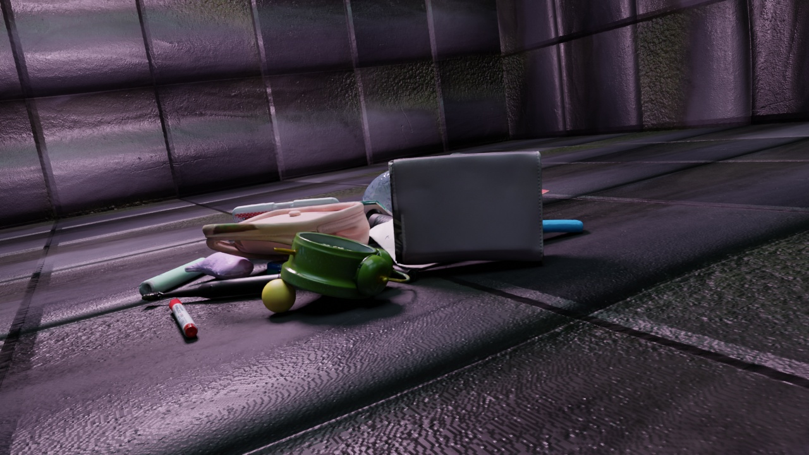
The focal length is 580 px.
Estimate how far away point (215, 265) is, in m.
0.89
